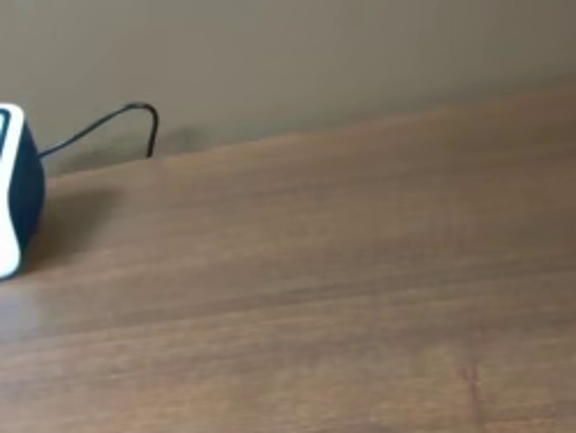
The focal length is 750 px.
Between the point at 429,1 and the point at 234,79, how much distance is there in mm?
172

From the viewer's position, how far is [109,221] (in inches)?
22.00

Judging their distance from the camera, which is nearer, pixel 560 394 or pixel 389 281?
pixel 560 394

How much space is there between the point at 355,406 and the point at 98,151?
1.296ft

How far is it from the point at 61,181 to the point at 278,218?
0.23 meters

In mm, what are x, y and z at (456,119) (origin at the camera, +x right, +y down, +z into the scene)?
(132, -77, 592)

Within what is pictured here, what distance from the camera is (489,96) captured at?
0.64 m

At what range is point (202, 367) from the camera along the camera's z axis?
1.313ft

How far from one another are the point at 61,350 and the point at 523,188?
30.1 centimetres

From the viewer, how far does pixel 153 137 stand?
25.81 inches

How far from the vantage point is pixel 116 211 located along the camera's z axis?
1.877 feet

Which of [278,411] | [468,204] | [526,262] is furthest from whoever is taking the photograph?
[468,204]

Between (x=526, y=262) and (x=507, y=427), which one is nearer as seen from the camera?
(x=507, y=427)

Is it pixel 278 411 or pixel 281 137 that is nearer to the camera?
pixel 278 411

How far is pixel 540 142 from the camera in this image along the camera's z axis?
0.54 meters

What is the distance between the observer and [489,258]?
43.4cm

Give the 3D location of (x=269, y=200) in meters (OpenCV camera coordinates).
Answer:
(-0.014, -0.012, 0.540)

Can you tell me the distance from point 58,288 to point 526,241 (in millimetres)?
293

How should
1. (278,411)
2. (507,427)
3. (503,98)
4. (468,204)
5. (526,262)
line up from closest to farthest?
(507,427), (278,411), (526,262), (468,204), (503,98)

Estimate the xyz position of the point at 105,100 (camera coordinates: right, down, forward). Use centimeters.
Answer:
(-15.9, -10.1, 63.9)

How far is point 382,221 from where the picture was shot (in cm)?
48.7

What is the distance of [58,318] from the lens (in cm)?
46.3

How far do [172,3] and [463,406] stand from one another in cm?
39.8
